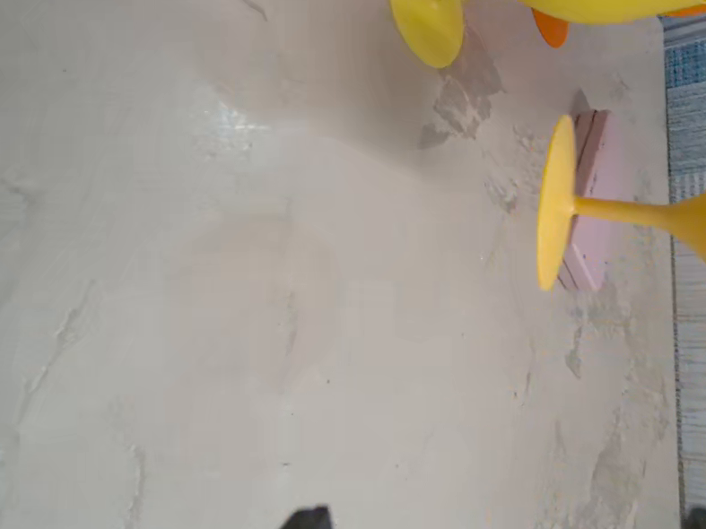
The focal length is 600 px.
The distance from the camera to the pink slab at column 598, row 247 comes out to 47.8 cm.
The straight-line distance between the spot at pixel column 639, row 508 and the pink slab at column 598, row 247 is 29.0 cm.
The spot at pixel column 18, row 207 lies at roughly 22.0 cm from the camera.
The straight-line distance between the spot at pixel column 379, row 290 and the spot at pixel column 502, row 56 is 21.3 cm.
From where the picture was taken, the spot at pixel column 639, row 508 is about 59.4 cm away.
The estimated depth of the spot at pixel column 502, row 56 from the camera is 43.3 cm.
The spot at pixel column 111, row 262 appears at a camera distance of 23.8 cm.
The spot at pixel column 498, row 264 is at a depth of 41.4 cm.
